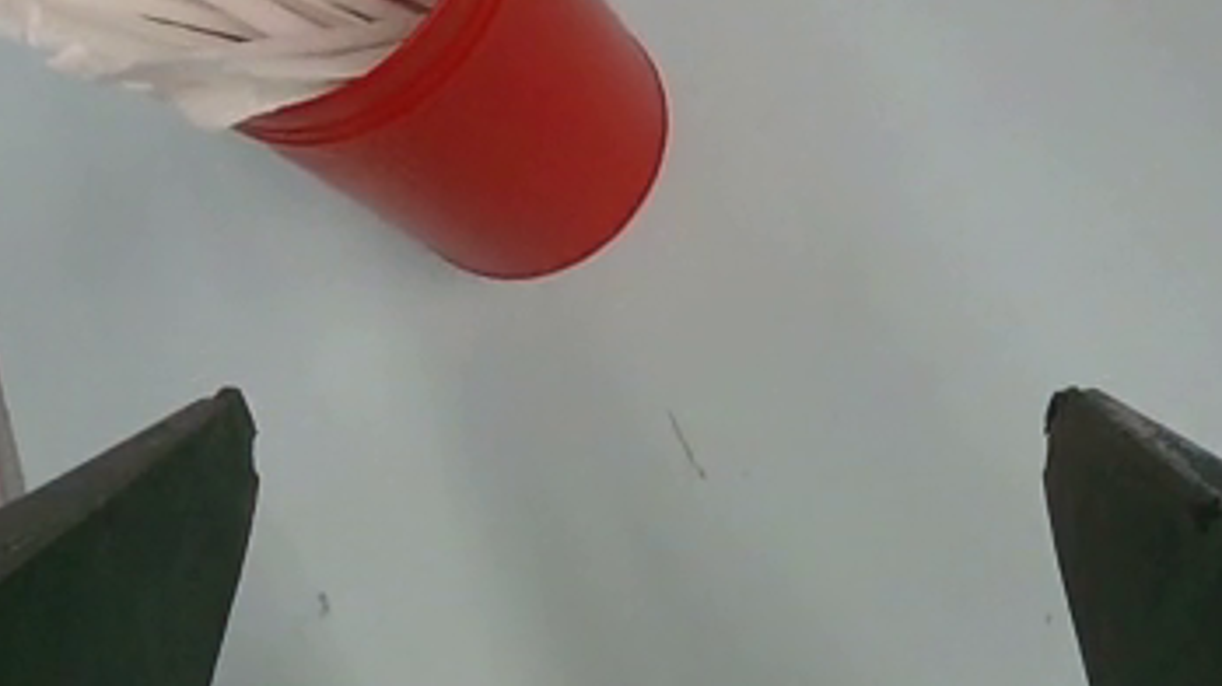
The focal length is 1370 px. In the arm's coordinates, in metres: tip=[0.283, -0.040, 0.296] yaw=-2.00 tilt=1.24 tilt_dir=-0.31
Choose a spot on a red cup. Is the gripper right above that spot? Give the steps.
Red cup: pixel (502, 134)
Spot straight below the gripper: (976, 615)
Offset right in the image ≈ -0.111 m
Offset up in the image ≈ 0.130 m
Image right, in the arm's axes = (cos(yaw), sin(yaw)) = (cos(-2.00), sin(-2.00)) = (-0.416, -0.909)
Image up, in the arm's axes = (-sin(yaw), cos(yaw)) = (0.909, -0.416)
Move = offset right · image right + offset up · image up = -0.111 · (-0.416, -0.909) + 0.130 · (0.909, -0.416) = (0.164, 0.047) m
Target = tip + move = (0.283, -0.040) + (0.164, 0.047) = (0.447, 0.007) m
Distance to move = √(0.164² + 0.047²) = 0.171 m
Lined up (within 0.02 m)? 0.171 ≥ 0.02, so no
